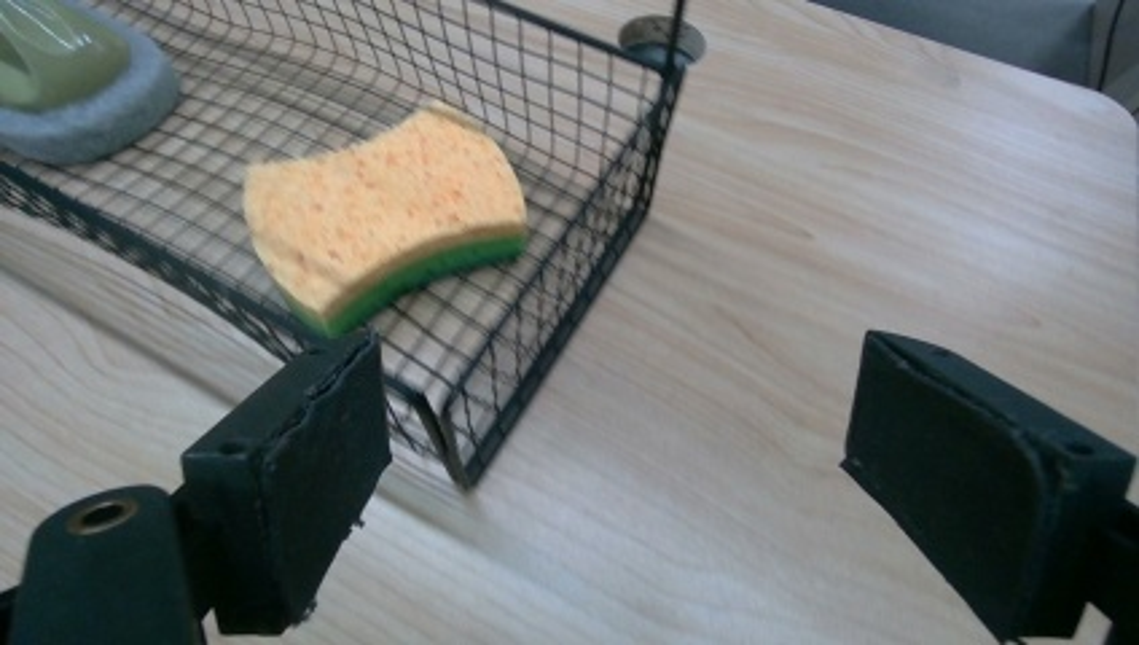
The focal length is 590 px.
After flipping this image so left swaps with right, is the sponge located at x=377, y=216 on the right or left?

right

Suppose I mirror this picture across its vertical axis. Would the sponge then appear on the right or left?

right

